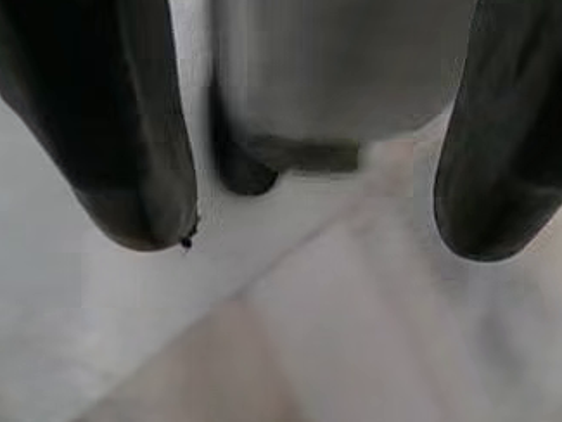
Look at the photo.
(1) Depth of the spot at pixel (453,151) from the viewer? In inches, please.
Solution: 3.8in
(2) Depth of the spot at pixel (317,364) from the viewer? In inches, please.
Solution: 23.5in
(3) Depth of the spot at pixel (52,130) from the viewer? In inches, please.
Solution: 2.8in
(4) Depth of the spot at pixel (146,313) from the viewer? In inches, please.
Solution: 22.7in
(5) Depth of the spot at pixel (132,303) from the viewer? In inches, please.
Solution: 22.7in
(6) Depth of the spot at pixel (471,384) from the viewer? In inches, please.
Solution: 24.3in
